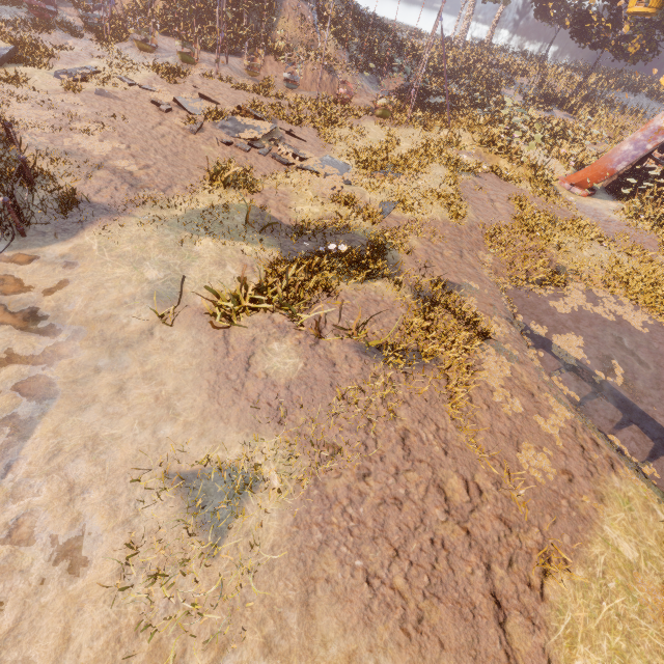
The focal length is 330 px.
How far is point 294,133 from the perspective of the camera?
1631cm

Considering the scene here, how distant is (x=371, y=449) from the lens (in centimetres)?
622

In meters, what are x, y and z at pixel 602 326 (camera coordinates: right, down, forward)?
(9.60, -0.20, 11.79)

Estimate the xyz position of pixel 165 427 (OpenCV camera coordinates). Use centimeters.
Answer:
(-286, 165, 571)

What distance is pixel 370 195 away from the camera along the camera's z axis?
13.1 metres

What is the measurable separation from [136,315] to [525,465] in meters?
8.60

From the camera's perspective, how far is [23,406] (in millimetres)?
5449

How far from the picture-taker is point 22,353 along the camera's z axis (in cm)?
605

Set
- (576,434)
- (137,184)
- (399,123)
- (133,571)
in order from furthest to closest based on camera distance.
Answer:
(399,123) → (137,184) → (576,434) → (133,571)

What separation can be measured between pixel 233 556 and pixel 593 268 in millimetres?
16750

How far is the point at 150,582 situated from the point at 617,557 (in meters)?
7.72

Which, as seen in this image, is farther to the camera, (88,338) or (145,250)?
(145,250)

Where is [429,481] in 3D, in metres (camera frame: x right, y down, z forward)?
(1.77, 2.74, 6.07)

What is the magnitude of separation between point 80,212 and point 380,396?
890cm

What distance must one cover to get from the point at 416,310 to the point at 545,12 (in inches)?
2120

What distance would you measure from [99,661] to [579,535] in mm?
7534

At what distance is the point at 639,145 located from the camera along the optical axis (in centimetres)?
1775

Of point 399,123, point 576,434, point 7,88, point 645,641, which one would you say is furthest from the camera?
point 399,123

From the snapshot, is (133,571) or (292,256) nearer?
(133,571)

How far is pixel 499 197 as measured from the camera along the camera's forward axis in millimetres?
16172

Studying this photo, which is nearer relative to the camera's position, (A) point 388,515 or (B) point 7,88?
(A) point 388,515

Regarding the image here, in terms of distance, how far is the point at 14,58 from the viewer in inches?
554

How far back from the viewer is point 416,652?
4.51m
